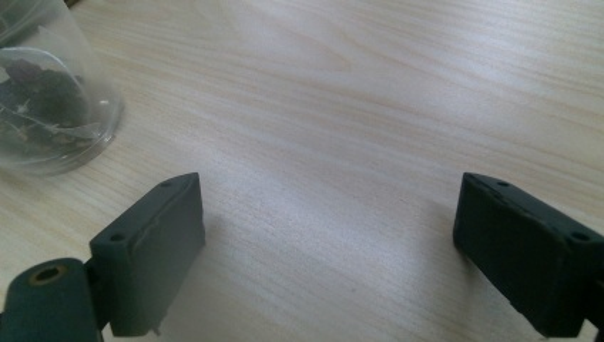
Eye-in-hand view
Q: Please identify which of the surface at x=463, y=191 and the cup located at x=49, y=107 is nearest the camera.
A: surface at x=463, y=191
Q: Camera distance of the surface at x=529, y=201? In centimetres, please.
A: 7.2
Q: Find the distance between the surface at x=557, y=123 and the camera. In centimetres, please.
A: 13.2
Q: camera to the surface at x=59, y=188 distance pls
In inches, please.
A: 4.8
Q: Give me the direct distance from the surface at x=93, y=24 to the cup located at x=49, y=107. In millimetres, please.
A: 81
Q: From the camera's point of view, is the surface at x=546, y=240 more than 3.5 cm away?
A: yes
